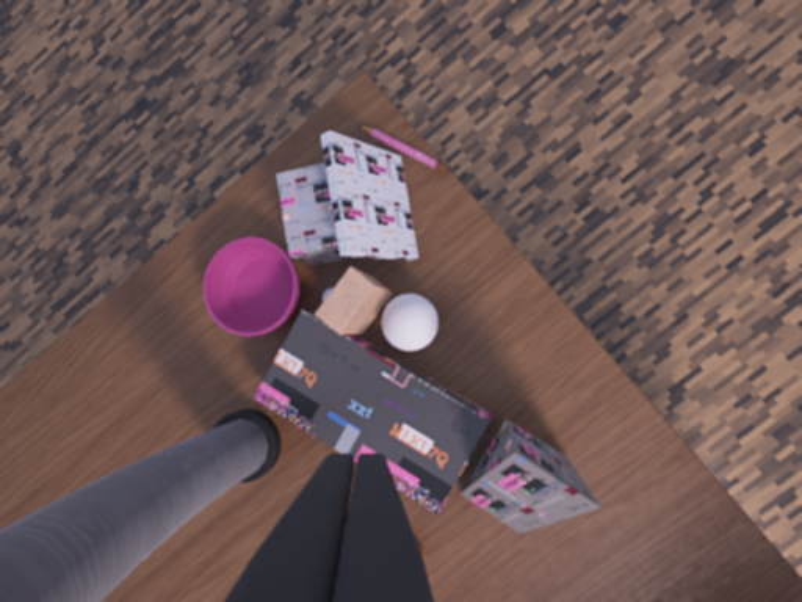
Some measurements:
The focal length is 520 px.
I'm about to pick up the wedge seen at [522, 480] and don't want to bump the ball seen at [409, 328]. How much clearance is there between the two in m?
0.13
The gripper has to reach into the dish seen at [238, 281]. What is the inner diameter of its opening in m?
0.11
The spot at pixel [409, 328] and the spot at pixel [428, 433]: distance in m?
0.12
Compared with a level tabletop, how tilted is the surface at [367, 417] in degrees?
0
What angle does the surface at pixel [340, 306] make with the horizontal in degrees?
0
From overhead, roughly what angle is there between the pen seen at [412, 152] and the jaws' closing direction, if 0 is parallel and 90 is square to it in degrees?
30
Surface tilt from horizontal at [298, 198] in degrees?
0
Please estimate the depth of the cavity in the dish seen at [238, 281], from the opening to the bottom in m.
0.04
